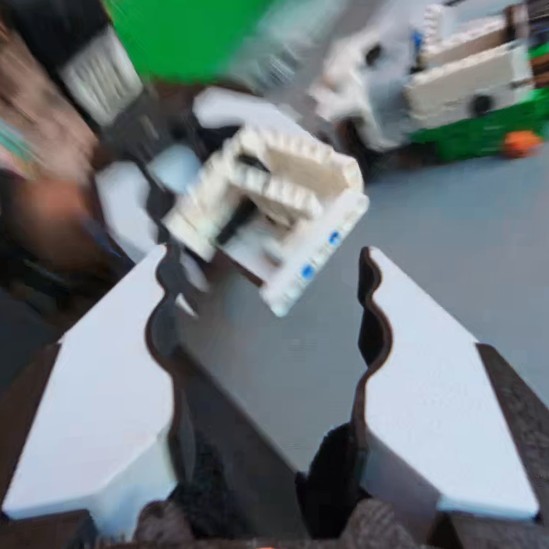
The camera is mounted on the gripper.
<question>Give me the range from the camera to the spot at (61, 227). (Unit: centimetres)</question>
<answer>It's 40.3 cm away.</answer>
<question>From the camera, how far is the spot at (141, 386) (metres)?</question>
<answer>That's 0.079 m.</answer>
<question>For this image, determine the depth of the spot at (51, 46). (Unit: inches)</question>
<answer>It's roughly 8.3 in from the lens.</answer>
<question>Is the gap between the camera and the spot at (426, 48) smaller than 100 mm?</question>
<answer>no</answer>
